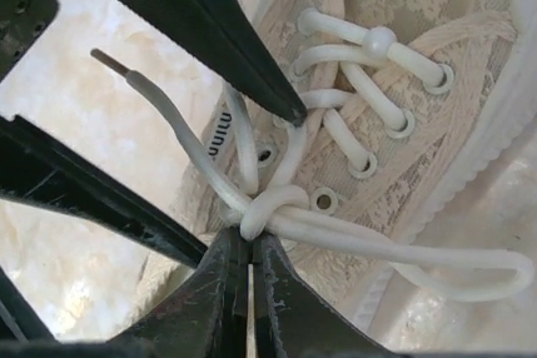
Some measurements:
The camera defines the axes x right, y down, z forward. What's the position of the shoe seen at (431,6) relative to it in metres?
[0.051, -0.048, 0.166]

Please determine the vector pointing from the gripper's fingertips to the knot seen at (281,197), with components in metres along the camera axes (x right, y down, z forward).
[0.008, -0.012, -0.005]

